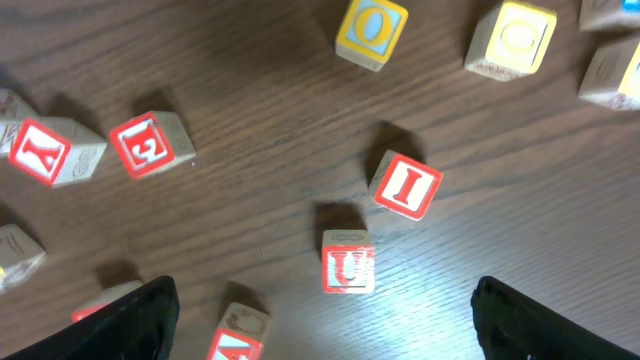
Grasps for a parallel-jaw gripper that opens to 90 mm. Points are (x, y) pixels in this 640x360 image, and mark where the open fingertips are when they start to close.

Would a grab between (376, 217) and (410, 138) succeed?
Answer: Yes

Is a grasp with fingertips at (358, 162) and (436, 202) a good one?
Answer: Yes

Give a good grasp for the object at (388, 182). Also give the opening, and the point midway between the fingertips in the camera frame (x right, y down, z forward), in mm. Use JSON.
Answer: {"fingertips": [[360, 163], [437, 198]], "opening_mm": 53, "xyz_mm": [48, 0, 204]}

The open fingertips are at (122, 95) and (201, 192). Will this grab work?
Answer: Yes

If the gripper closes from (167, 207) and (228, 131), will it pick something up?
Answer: No

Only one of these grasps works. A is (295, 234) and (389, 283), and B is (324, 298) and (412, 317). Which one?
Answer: A

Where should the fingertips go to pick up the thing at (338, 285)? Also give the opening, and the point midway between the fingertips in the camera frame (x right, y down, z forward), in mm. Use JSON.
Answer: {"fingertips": [[306, 254], [386, 254]], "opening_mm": 52, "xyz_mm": [16, 49, 213]}

